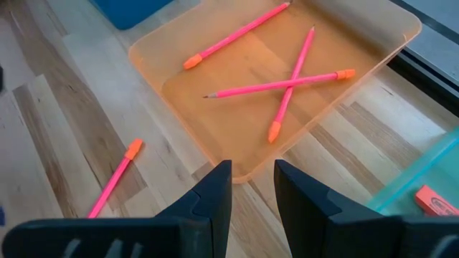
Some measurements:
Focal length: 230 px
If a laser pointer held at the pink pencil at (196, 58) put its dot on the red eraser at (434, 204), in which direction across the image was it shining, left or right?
Right
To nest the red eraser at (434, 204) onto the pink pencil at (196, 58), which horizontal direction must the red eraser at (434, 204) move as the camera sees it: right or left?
Left
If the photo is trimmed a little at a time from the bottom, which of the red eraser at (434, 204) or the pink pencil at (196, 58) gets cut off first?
The red eraser
